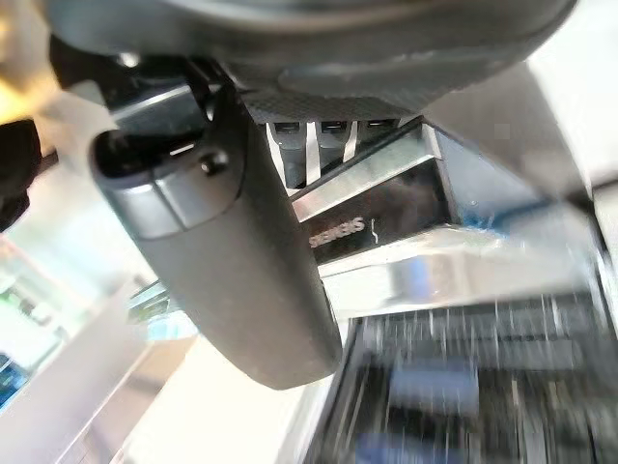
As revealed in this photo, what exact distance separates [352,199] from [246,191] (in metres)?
0.073

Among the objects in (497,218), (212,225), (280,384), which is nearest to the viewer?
(212,225)

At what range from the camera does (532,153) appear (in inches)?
8.99

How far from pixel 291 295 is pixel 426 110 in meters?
0.084

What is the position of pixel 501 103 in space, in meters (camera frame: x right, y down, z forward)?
(0.135, -0.096, 0.204)

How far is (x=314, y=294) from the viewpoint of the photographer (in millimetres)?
83

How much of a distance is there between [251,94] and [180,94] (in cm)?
2.6

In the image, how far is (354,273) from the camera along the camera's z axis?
14.5 centimetres

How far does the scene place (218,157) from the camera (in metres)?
0.054

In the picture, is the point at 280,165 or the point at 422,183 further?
the point at 280,165

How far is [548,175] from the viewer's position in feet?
0.797

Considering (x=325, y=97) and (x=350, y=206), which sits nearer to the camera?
(x=325, y=97)

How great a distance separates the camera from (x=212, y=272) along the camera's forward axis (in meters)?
0.067

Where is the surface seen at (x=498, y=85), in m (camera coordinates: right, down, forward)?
(0.132, -0.108, 0.202)

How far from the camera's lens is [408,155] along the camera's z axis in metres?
0.111

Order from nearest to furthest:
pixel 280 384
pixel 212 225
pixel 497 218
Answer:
pixel 212 225
pixel 280 384
pixel 497 218

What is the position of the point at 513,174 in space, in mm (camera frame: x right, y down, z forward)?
(114, -38, 163)

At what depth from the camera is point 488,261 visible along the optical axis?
15.5 centimetres

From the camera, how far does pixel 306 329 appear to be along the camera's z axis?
0.085 m

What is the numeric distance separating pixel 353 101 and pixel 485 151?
9.2cm

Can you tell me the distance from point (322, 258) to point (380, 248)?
0.028m

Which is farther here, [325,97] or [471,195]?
[471,195]

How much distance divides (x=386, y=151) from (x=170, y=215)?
0.301 ft
